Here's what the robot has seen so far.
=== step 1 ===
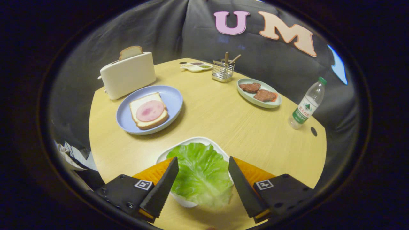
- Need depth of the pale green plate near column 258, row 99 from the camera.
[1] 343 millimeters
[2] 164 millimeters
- 1
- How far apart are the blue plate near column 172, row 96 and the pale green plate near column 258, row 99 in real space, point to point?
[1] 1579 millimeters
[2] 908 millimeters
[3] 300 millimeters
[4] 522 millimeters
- 3
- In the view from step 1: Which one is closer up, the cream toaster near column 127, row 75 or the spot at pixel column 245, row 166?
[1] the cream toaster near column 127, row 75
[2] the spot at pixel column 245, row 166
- 2
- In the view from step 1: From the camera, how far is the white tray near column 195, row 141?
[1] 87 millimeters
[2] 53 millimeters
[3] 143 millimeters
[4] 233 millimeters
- 4
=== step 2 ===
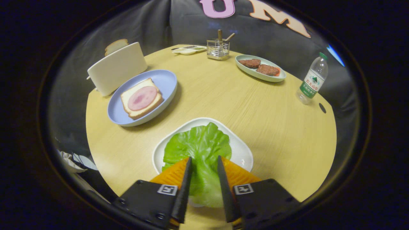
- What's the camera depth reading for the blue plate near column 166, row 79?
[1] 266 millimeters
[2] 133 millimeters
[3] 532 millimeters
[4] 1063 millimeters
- 1
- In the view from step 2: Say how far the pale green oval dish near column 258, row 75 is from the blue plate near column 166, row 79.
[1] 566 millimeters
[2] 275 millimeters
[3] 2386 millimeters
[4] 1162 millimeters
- 2
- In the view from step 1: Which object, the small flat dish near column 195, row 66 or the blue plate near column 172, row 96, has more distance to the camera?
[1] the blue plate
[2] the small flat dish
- 2
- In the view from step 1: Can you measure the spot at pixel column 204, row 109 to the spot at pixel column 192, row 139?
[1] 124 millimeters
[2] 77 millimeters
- 1
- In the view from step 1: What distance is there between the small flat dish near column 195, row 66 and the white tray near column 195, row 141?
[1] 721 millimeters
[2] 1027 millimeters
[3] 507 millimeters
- 3
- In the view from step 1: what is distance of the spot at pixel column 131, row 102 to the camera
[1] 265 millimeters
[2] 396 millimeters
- 1
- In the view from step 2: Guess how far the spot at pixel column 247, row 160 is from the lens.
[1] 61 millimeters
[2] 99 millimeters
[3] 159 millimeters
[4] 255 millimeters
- 3
